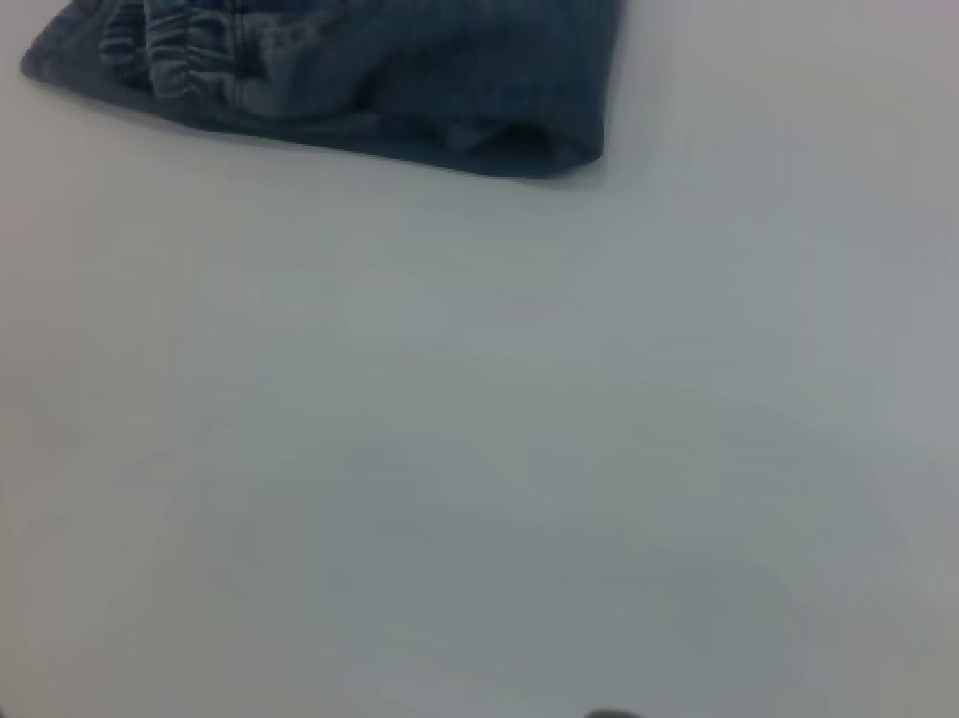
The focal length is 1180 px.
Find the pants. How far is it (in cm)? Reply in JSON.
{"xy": [352, 80], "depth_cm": 49.3}
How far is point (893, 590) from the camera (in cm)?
40.8
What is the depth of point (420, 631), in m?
0.407
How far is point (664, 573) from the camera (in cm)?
41.4
